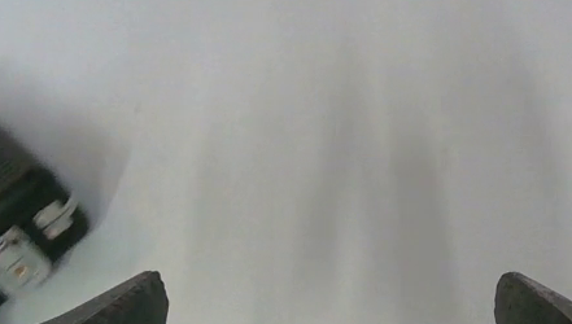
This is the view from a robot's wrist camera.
Input: please estimate depth for the surface at (436, 12)
Output: 17.8 inches
Input: Estimate depth: the surface at (192, 78).
Output: 18.1 inches
Input: What's the straight distance from the surface at (192, 78) over to the surface at (436, 12)?
Output: 7.9 inches
Input: What's the depth to the surface at (275, 253)?
Output: 12.9 inches
Input: Pick the farther one: the surface at (339, 322) or the surface at (109, 239).
Output: The surface at (109, 239)
